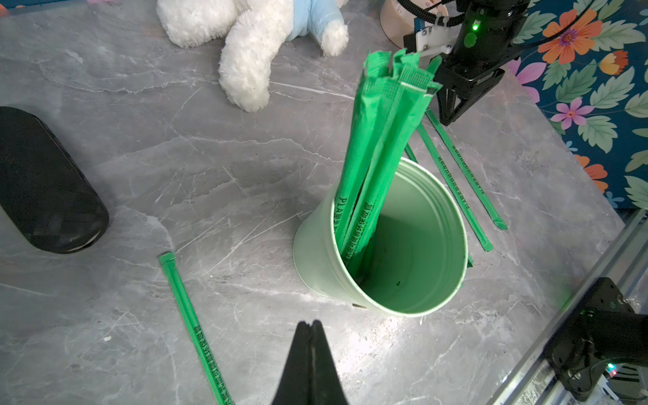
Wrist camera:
How much further from the camera does the round beige clock at (392, 18) appear to be than the blue shirt at (304, 18)? I need it in cm. No need to be exact. Just the number. Answer: 10
How much further from the camera does the spot at (565, 227) appear to be than the spot at (480, 379)? I need it in cm. No need to be exact. Just the number. Answer: 11
How much further from the camera does the spot at (511, 123) appear to be than the spot at (240, 30)? I need it in cm. No need to be exact. Just the number. Answer: 17
How much further from the camera does the spot at (576, 20) appear to be than the spot at (48, 177)? I need it in cm. No need to be exact. Just the number. Answer: 21
How much is the distance from the round beige clock at (392, 18) to the blue shirt at (304, 18)? I need it in cm. No need to be exact. Just the number. Answer: 21
What's the distance from my viewpoint to the spot at (344, 178)? I need it in cm. No need to be exact. Just the number. Answer: 14
how far between the spot at (511, 123) and the spot at (565, 227)
I need it in cm. No need to be exact. Just the number. Answer: 20
